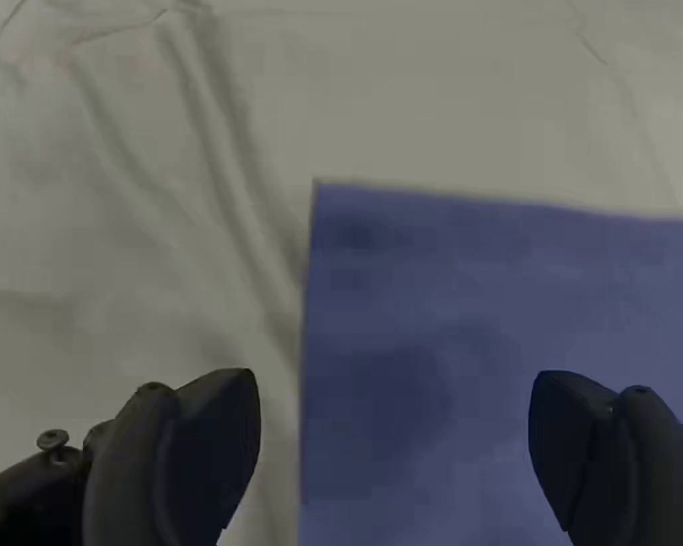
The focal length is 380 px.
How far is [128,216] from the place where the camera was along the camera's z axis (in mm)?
170

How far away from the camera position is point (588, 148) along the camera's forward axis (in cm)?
17.2

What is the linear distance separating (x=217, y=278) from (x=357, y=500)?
0.107m

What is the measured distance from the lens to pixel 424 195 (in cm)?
16.7

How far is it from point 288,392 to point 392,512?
0.063 m

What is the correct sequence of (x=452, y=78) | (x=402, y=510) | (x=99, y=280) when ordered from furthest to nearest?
1. (x=452, y=78)
2. (x=99, y=280)
3. (x=402, y=510)

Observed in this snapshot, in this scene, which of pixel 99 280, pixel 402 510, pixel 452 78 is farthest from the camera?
pixel 452 78

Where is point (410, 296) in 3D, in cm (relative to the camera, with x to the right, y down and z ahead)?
(2.8, 1.0, 15.5)

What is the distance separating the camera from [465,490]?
0.135 meters

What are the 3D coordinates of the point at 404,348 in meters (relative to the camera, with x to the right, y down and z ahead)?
(0.025, 0.031, 0.150)

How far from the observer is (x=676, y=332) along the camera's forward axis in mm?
144

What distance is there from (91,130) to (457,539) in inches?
10.89

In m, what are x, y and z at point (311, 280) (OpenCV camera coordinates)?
(-0.013, 0.003, 0.158)

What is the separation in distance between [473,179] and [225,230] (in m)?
0.117

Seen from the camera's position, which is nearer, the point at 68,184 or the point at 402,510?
the point at 402,510

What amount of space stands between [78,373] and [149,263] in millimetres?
65

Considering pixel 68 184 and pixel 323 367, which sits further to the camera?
pixel 68 184

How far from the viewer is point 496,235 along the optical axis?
161 millimetres

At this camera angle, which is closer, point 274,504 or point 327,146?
point 274,504

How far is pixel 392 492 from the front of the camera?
0.446 ft

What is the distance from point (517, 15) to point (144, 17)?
10.86 inches

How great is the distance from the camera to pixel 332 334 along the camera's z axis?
0.498ft

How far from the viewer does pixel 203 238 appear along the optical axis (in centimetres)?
16.6
